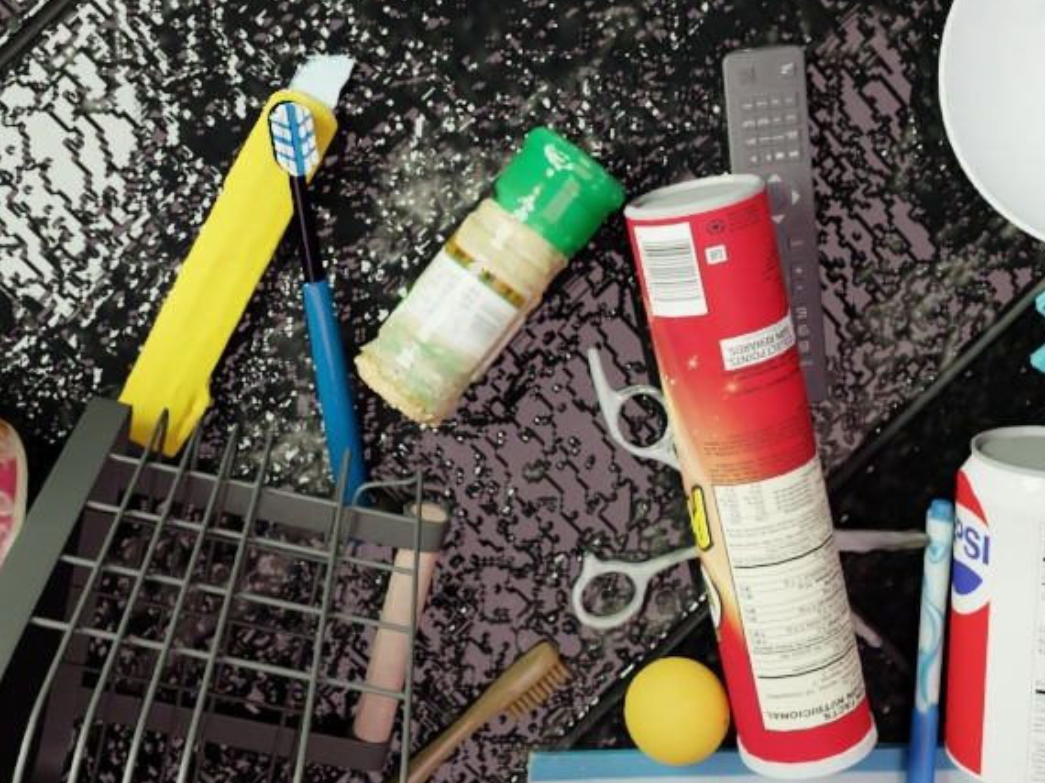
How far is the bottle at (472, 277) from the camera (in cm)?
59.8
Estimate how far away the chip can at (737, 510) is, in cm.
61.2
